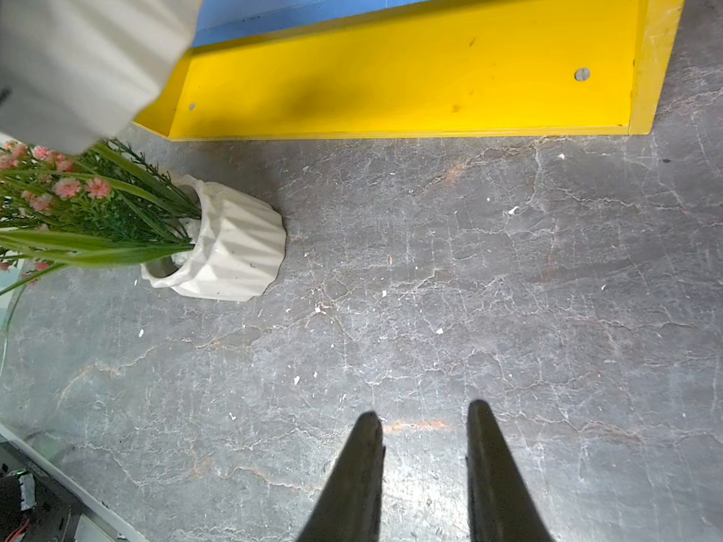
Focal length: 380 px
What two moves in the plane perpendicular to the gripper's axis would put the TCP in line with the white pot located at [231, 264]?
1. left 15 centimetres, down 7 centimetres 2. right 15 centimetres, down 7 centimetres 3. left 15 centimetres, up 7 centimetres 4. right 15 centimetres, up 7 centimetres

1

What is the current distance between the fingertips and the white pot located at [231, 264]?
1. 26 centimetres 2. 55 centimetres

1

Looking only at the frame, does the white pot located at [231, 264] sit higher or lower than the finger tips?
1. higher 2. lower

1

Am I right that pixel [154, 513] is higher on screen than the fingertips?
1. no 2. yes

1

